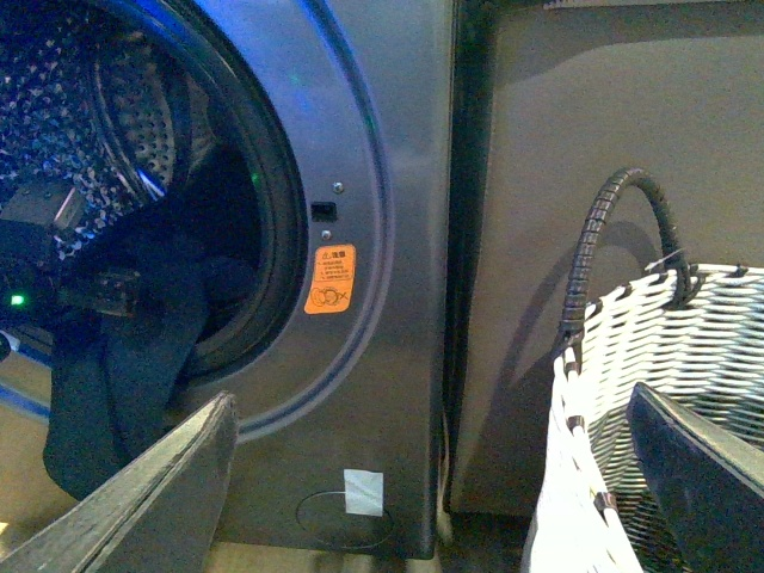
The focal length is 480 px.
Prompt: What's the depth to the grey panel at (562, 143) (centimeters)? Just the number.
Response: 32.0

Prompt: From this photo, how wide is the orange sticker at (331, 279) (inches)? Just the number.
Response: 1.3

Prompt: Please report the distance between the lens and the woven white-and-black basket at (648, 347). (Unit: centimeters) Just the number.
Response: 35.8

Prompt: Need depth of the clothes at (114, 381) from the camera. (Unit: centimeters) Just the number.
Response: 44.3

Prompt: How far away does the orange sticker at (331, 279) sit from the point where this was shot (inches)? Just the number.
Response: 14.7

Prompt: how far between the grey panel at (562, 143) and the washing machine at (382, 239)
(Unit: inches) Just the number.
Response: 5.5

